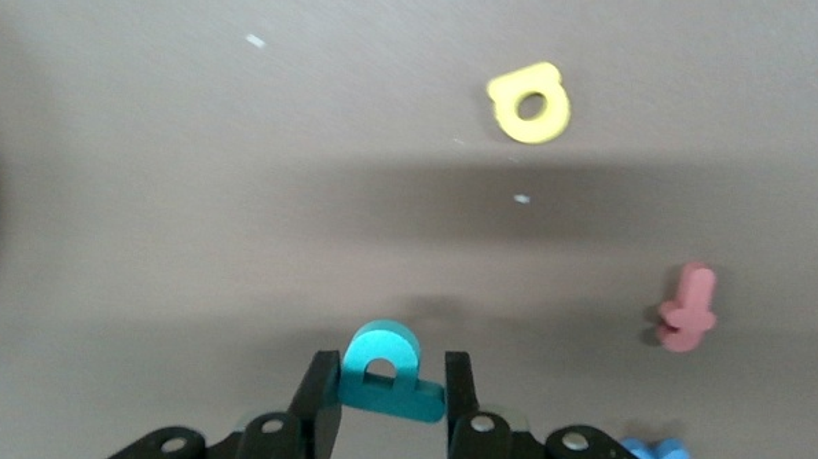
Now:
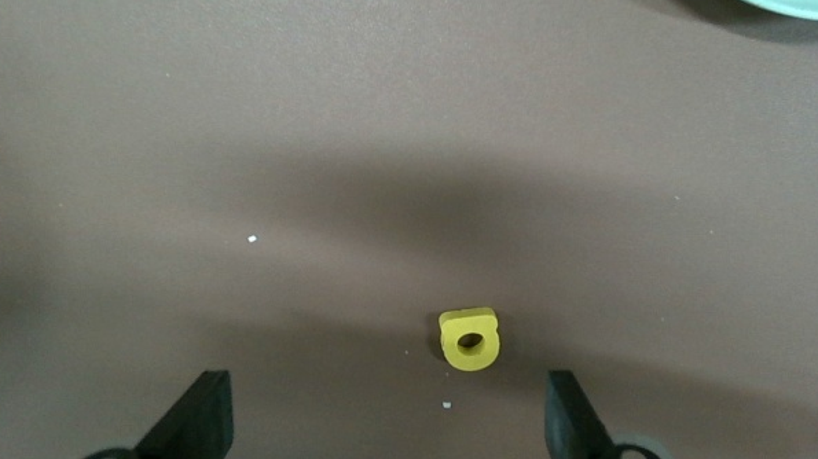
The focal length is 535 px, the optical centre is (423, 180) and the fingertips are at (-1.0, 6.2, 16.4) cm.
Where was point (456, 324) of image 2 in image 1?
[508, 82]
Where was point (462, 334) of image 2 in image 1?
[519, 95]
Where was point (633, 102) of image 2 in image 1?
out of view
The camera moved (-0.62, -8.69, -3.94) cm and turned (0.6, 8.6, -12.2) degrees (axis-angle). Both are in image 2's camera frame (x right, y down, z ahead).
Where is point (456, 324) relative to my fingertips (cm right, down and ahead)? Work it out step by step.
Match in image 1: (508, 82)
Lens distortion: small
Corrected for the turn = (508, 82) rotated by (-0.6, -8.6, 12.2) degrees = (445, 101)
Disparity in y = 101 - 324 = -223 px
Pixels from centre = 101 - 180 = -79 px
Depth = (focal length · move down - pixels from centre · move ahead) / disparity = (535 · (-8.69) - (-79) · (-3.94)) / (-223) = (-4649.15 - 311.26) / (-223) = -4960.41 / (-223) = 22.2 cm
Right of the camera = (x - centre x) · depth / focal length = (456 - 423) · 22.2 / 535 = 1.4 cm
Down from the camera = (y - centre y) · depth / focal length = (324 - 180) · 22.2 / 535 = 6.0 cm
Offset = (right, down, depth) - fingertips = (1.4, 6.0, 22.2) - (-1.0, 6.2, 16.4) = (2.4, -0.2, 5.8) cm
If I closed now, would that point be between the fingertips? no
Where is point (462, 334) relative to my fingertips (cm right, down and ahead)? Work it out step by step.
Match in image 1: (519, 95)
Lens distortion: small
Corrected for the turn = (519, 95) rotated by (-0.6, -8.6, 12.2) degrees = (453, 115)
Disparity in y = 115 - 334 = -219 px
Pixels from centre = 115 - 180 = -65 px
Depth = (focal length · move down - pixels from centre · move ahead) / disparity = (535 · (-8.69) - (-65) · (-3.94)) / (-219) = (-4649.15 - 256.1) / (-219) = -4905.25 / (-219) = 22.4 cm
Right of the camera = (x - centre x) · depth / focal length = (462 - 423) · 22.4 / 535 = 1.6 cm
Down from the camera = (y - centre y) · depth / focal length = (334 - 180) · 22.4 / 535 = 6.4 cm
Offset = (right, down, depth) - fingertips = (1.6, 6.4, 22.4) - (-1.0, 6.2, 16.4) = (2.6, 0.2, 6.0) cm
If I closed now, would that point be between the fingertips? no
